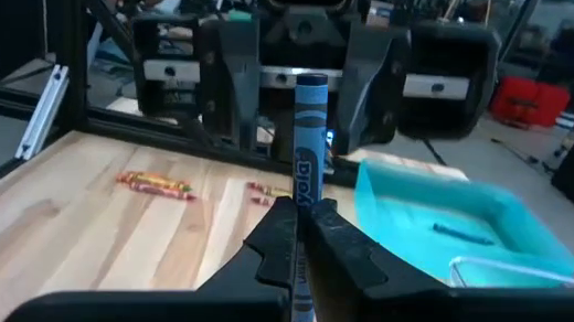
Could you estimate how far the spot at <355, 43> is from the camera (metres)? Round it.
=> 0.16
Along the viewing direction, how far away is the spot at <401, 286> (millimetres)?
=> 60
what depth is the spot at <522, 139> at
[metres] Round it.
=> 4.19
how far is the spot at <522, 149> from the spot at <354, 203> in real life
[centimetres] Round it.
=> 405
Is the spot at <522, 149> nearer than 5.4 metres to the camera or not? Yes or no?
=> yes
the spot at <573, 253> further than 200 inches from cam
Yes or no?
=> no
